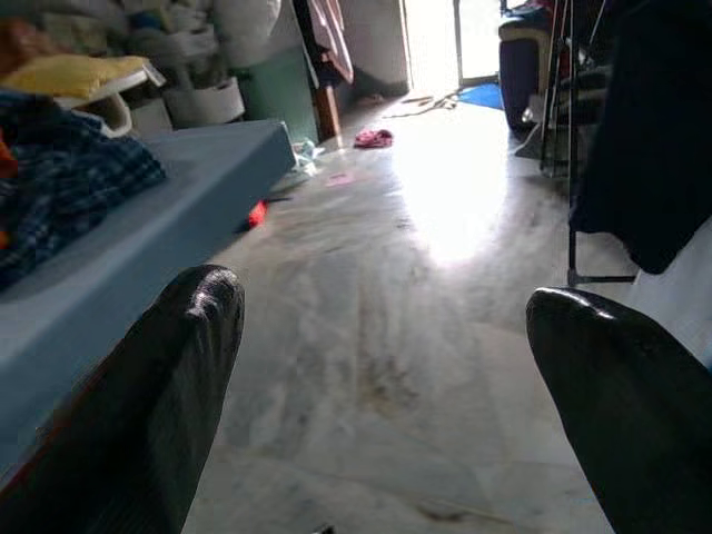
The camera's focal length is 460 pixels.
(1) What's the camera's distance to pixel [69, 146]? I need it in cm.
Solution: Approximately 35.9 cm
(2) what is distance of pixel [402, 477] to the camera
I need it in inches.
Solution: Approximately 34.1 in
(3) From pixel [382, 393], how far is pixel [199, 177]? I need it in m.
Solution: Approximately 0.780 m
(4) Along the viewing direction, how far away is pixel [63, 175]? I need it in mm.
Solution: Approximately 333 mm
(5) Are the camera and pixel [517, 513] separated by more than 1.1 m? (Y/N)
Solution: N
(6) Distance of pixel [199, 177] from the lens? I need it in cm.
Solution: Approximately 36.9 cm
